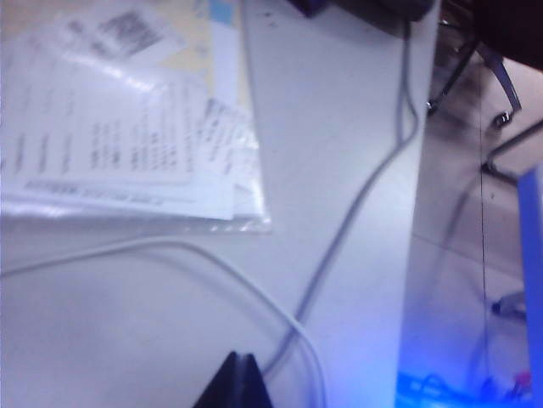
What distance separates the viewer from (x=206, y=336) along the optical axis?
195mm

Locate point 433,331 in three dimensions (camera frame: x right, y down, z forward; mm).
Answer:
(408, 331, 1018)

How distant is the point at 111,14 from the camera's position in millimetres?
252

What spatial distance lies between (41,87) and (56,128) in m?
0.028

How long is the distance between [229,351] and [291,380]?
0.035 m

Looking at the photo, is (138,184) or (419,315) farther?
(419,315)

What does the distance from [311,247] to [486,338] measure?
104.5 cm

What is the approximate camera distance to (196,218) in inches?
8.63

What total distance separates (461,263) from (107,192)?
1148mm

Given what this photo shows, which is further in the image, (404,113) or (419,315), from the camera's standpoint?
(419,315)

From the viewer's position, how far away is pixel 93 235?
0.652 ft

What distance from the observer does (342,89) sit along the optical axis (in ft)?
0.990

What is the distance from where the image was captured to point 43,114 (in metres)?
0.210

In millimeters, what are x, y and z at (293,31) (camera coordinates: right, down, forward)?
(12, -140, 312)

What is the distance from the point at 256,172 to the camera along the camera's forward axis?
243 millimetres

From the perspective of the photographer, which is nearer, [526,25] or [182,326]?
[182,326]

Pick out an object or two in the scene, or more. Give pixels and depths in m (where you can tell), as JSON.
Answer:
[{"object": "Type-C charging cable", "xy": [212, 258]}, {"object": "counter", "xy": [127, 340], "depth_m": 0.184}]

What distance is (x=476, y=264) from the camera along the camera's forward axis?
116.2 cm
